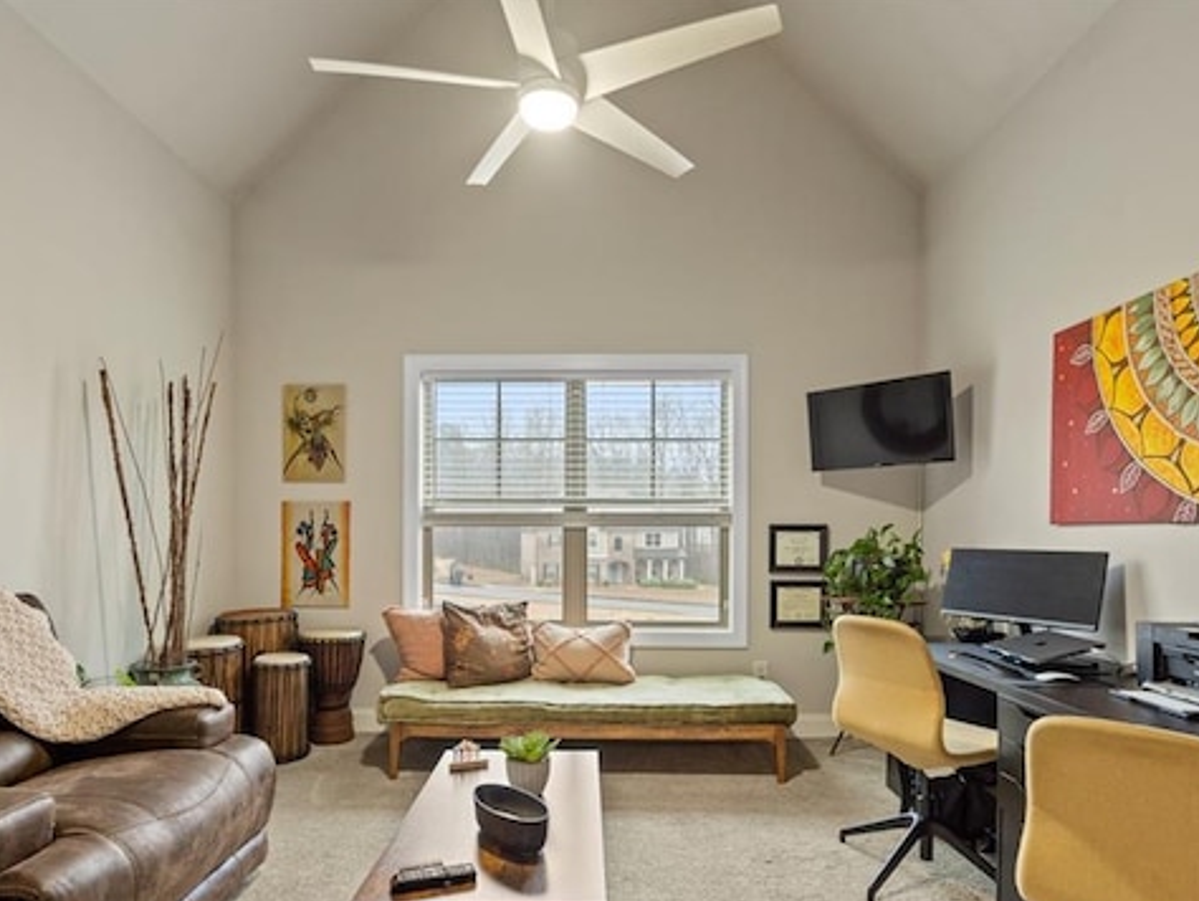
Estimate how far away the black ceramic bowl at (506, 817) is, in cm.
178.6
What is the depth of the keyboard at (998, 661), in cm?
264.8
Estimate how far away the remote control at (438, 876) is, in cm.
160.8
